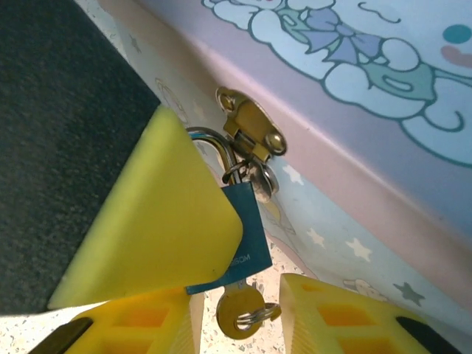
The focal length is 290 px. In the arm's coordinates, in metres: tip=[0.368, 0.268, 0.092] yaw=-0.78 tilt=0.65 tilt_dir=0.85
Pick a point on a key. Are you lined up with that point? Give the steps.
Key: at (240, 310)
Spot straight below the gripper: (241, 287)
Offset right in the picture ≈ 0.001 m
Offset up in the picture ≈ -0.005 m
Picture right, in the arm's axes = (cos(yaw), sin(yaw)) = (cos(-0.78), sin(-0.78)) = (0.711, -0.703)
Picture up, in the arm's axes = (-sin(yaw), cos(yaw)) = (0.703, 0.711)
Move = offset right · picture right + offset up · picture up = 0.001 · (0.711, -0.703) + (-0.005) · (0.703, 0.711) = (-0.003, -0.004) m
New position = tip + move = (0.368, 0.268) + (-0.003, -0.004) = (0.365, 0.264) m
Length of the move = √((-0.003)² + (-0.004)²) = 0.005 m
Lined up (within 0.02 m)? 0.005 < 0.02, so yes
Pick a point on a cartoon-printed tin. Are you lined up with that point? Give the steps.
Cartoon-printed tin: at (353, 88)
Spot straight below the gripper: (241, 287)
Offset right in the picture ≈ 0.024 m
Offset up in the picture ≈ 0.042 m
Picture right, in the arm's axes = (cos(yaw), sin(yaw)) = (cos(-0.78), sin(-0.78)) = (0.711, -0.703)
Picture up, in the arm's axes = (-sin(yaw), cos(yaw)) = (0.703, 0.711)
Move = offset right · picture right + offset up · picture up = 0.024 · (0.711, -0.703) + 0.042 · (0.703, 0.711) = (0.047, 0.013) m
New position = tip + move = (0.368, 0.268) + (0.047, 0.013) = (0.415, 0.281) m
Length of the move = √(0.047² + 0.013²) = 0.049 m
Lined up (within 0.02 m)? 0.049 ≥ 0.02, so no
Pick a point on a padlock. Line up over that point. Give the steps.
Padlock: at (249, 240)
Spot straight below the gripper: (241, 287)
Offset right in the picture ≈ 0.004 m
Offset up in the picture ≈ 0.016 m
Picture right, in the arm's axes = (cos(yaw), sin(yaw)) = (cos(-0.78), sin(-0.78)) = (0.711, -0.703)
Picture up, in the arm's axes = (-sin(yaw), cos(yaw)) = (0.703, 0.711)
Move = offset right · picture right + offset up · picture up = 0.004 · (0.711, -0.703) + 0.016 · (0.703, 0.711) = (0.014, 0.009) m
New position = tip + move = (0.368, 0.268) + (0.014, 0.009) = (0.382, 0.277) m
Length of the move = √(0.014² + 0.009²) = 0.017 m
Lined up before the move (within 0.02 m)? 0.017 < 0.02, so yes
